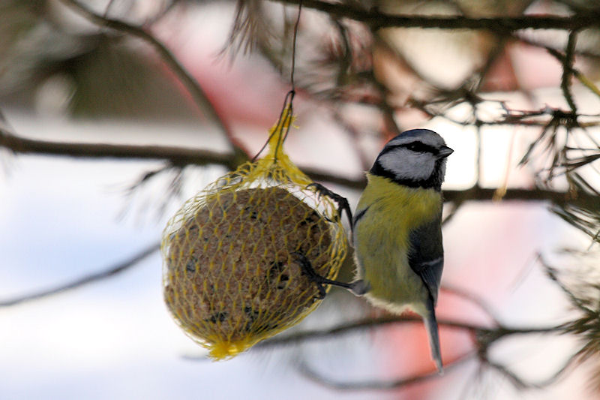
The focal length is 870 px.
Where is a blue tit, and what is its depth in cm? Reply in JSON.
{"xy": [404, 228], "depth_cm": 38.8}
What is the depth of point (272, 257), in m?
0.340
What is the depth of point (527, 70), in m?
0.502
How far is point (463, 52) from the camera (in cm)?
43.8
